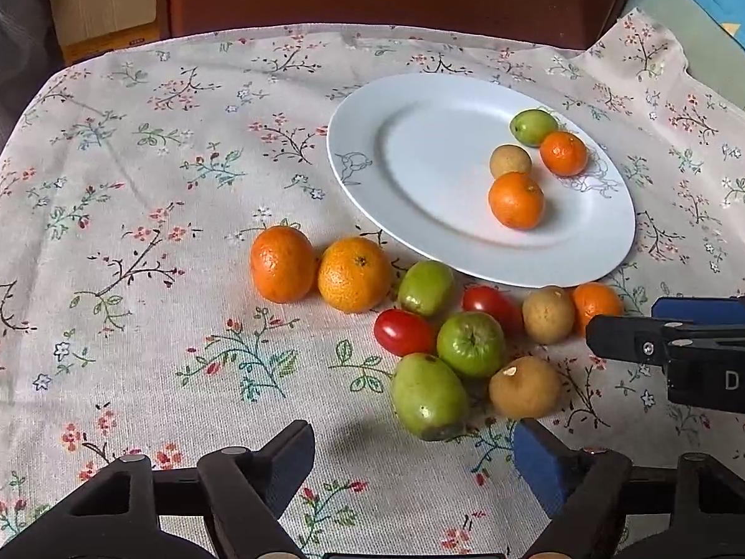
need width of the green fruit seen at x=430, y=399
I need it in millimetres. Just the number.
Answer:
27
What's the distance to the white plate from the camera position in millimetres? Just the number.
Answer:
286
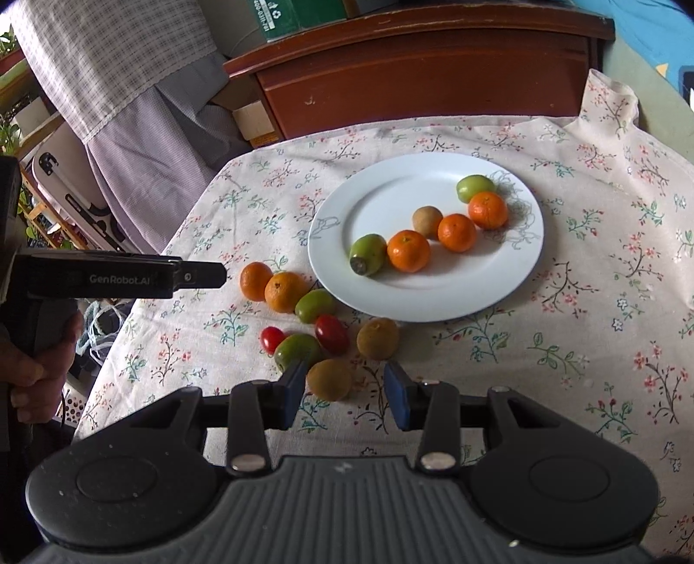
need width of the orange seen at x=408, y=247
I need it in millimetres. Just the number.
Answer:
32
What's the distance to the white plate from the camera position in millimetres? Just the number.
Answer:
308
